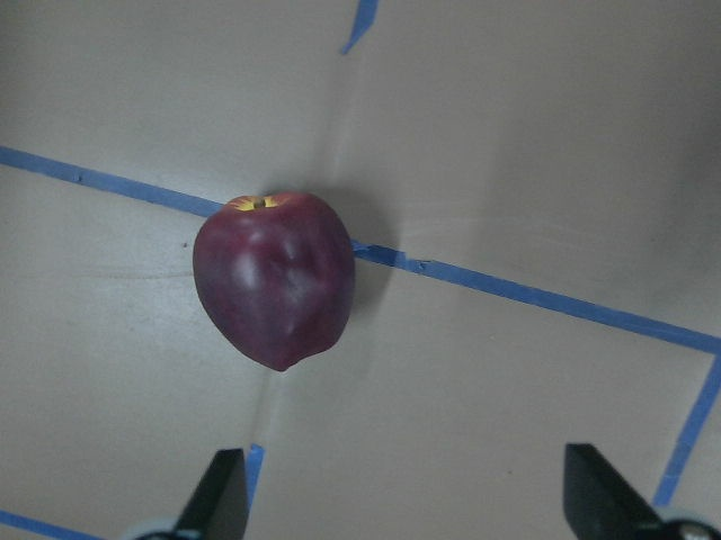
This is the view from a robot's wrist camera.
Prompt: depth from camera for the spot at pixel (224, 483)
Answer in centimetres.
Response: 12.4 cm

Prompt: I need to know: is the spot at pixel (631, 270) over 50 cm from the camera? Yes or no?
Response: no

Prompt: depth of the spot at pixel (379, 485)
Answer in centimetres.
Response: 32.3 cm

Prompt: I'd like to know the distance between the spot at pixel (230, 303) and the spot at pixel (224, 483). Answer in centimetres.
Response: 12.5 cm

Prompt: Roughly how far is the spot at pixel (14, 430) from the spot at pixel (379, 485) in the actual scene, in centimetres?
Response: 23.6 cm

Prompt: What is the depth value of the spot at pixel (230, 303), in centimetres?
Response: 24.1 cm

